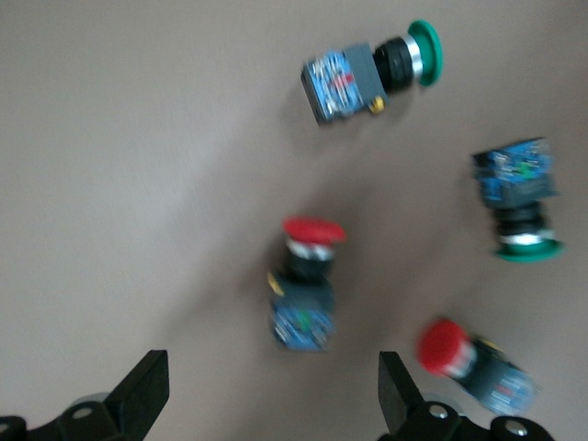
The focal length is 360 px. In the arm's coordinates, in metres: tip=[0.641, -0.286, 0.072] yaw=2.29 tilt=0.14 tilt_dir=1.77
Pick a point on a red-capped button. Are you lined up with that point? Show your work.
Red-capped button: at (307, 230)
Going straight down, the gripper lands at: (267, 297)
Offset right in the picture ~ 0.024 m
Offset up in the picture ~ 0.051 m
Picture right, in the arm's axes = (cos(yaw), sin(yaw)) = (cos(2.29), sin(2.29)) = (-0.659, 0.752)
Picture up, in the arm's axes = (-sin(yaw), cos(yaw)) = (-0.752, -0.659)
Move = offset right * picture right + offset up * picture up = 0.024 * (-0.659, 0.752) + 0.051 * (-0.752, -0.659) = (-0.054, -0.016) m
Goal = tip + move = (0.641, -0.286) + (-0.054, -0.016) = (0.587, -0.302) m
Length of the move = sqrt((-0.054)**2 + (-0.016)**2) = 0.056 m
Lined up (within 0.02 m)? 0.056 >= 0.02, so no
